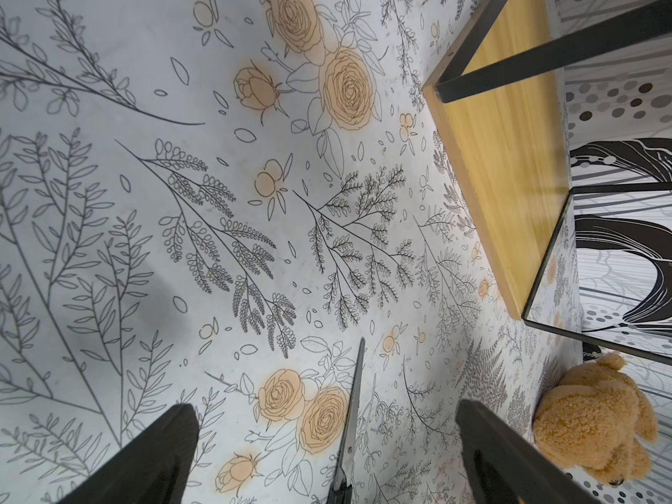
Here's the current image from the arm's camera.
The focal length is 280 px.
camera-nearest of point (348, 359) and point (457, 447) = point (348, 359)
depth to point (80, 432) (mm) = 96
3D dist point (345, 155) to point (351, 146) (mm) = 7
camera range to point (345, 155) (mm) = 160
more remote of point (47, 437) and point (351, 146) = point (351, 146)
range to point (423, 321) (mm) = 234
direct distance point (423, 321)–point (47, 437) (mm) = 221
